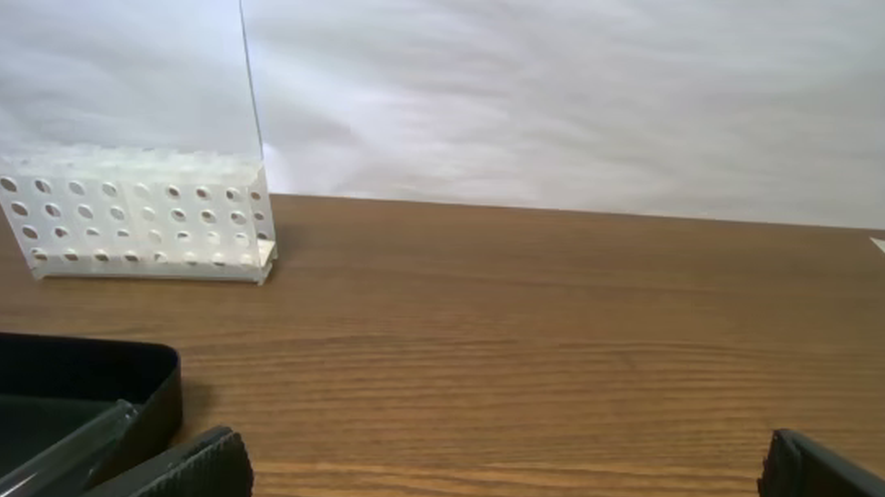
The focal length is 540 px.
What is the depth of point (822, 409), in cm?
38.5
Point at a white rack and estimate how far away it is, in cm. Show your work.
Location: (121, 212)
Edges: (129, 276), (132, 149)
Size in the image = sqrt((132 - 129)^2 + (276 - 149)^2) = 127 px
Physical size: about 10.2 cm
Depth = focal length * physical size / size in the image = 540 * 10.2 / 127 = 43.4 cm
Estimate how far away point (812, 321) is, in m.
0.48
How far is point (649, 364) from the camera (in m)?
0.41
